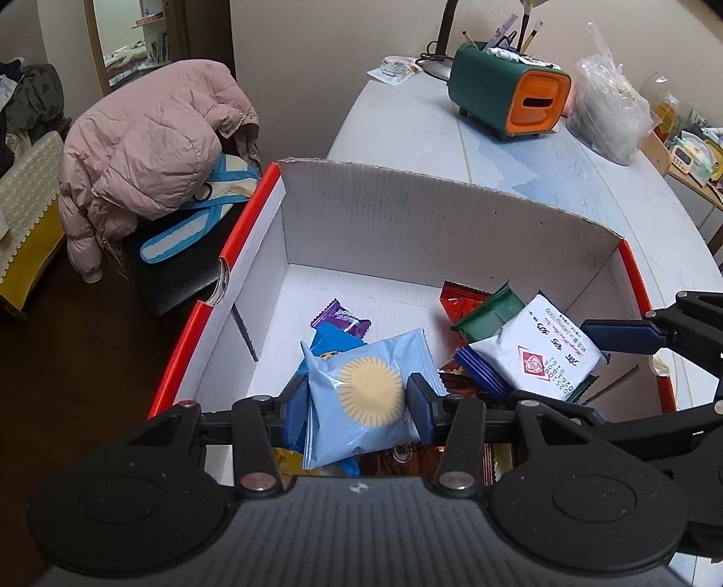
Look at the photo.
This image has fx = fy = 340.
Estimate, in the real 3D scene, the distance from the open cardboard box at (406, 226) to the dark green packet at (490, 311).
It's about 3.7in.

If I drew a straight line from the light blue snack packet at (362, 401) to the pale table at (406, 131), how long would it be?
It's about 17.8in.

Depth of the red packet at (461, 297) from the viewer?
About 10.0in.

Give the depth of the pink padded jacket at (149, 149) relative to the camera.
Around 22.7in.

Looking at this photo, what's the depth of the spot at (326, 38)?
It's roughly 30.3in from the lens.

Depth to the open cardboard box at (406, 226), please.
It's 9.8in away.

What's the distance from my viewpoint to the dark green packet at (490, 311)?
I'd estimate 7.7in.

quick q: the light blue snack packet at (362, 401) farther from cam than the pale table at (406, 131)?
No

